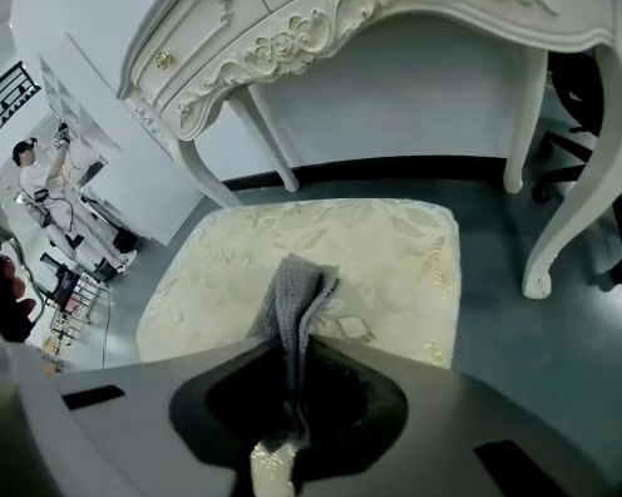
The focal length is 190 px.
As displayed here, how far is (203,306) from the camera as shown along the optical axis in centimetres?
16.2

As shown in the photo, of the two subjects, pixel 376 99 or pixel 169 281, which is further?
pixel 376 99

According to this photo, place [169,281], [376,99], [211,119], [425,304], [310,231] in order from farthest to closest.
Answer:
[376,99]
[211,119]
[169,281]
[310,231]
[425,304]

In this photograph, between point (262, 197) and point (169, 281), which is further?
point (262, 197)

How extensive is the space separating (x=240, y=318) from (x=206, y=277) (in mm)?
75

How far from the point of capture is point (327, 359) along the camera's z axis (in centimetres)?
7.9

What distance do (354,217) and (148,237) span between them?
2328 millimetres

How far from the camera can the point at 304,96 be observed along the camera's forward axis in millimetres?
593

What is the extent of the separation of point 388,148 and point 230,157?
2.953 ft

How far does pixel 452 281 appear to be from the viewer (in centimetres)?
10.3

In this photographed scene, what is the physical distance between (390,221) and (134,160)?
1733 mm

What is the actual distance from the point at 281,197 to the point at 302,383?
3.272 ft

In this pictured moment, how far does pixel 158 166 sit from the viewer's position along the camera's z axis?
1156mm

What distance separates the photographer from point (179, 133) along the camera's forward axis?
0.354 metres

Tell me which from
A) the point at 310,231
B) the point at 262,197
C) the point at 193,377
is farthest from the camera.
the point at 262,197

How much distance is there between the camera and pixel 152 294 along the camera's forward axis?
1.108 meters

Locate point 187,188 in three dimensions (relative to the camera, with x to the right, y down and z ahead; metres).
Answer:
(-1.057, -0.512, 1.393)

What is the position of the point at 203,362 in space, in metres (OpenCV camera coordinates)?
(-0.044, 0.048, 0.066)

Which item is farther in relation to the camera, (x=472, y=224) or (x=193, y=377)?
(x=472, y=224)

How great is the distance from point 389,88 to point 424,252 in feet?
2.135

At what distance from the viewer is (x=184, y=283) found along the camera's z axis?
197mm

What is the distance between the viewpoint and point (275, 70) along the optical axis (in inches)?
8.19

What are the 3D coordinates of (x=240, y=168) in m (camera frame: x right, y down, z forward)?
(-0.446, -0.507, 1.096)
